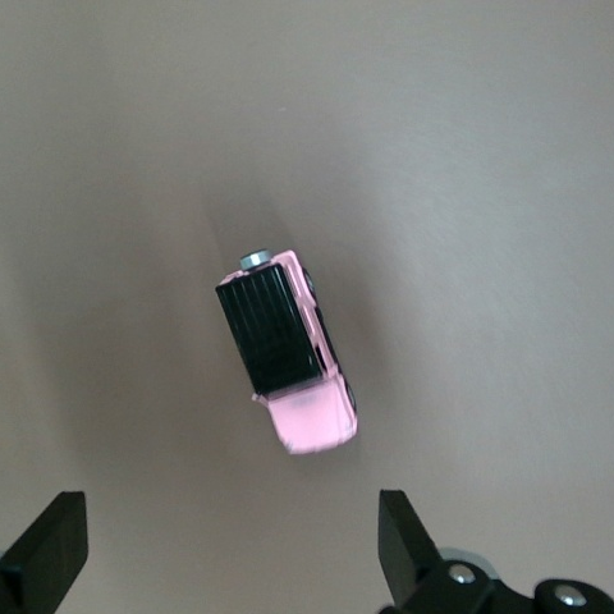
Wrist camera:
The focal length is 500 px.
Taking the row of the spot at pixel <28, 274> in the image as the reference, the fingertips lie below it.
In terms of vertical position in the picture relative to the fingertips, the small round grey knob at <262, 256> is further up.
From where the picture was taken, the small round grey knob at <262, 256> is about 0.290 m away.
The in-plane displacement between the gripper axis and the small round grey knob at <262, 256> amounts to 0.009 m right and 0.084 m up.
